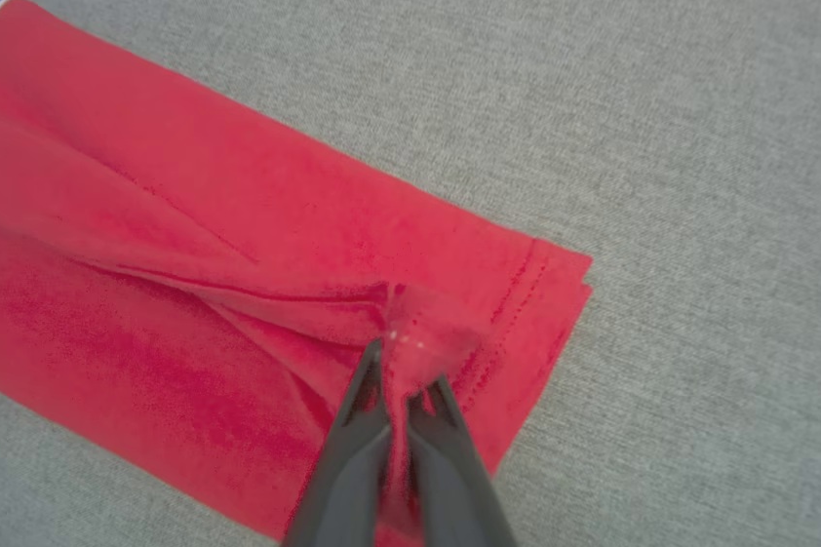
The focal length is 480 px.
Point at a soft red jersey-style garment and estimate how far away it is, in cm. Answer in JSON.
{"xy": [147, 253], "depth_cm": 16.2}
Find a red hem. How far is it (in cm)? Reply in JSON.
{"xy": [537, 301], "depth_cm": 14.8}
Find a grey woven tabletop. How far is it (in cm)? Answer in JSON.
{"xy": [732, 155], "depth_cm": 15.4}
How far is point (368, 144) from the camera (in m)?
0.168
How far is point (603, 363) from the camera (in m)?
0.147
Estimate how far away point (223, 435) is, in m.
0.159
